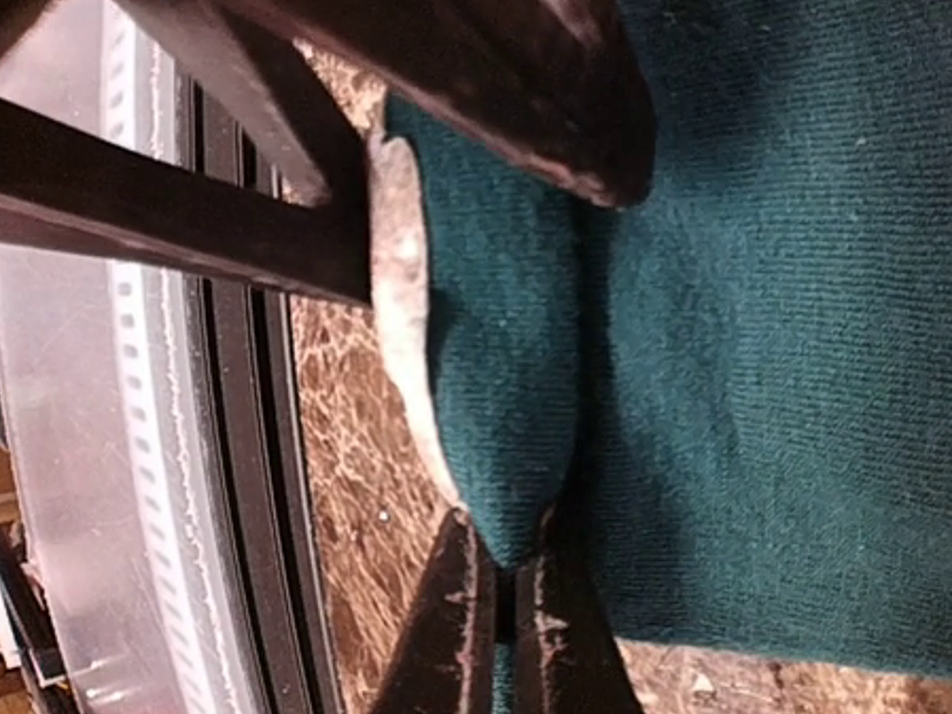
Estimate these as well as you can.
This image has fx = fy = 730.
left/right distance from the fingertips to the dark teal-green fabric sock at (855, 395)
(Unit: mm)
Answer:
right: 36 mm
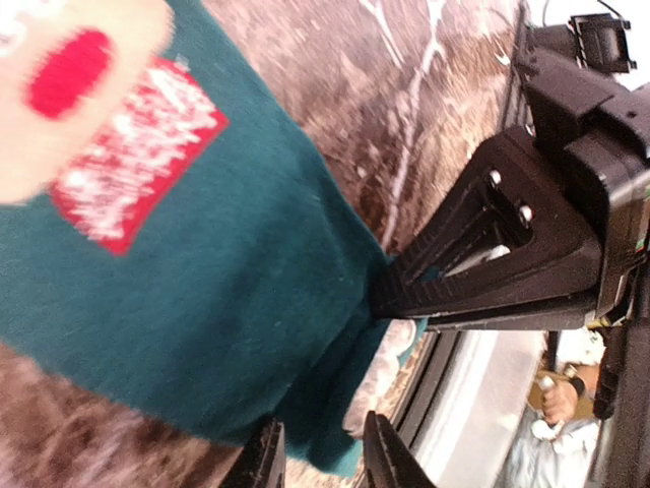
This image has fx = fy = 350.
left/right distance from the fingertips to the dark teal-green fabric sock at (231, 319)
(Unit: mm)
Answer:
left: 24 mm
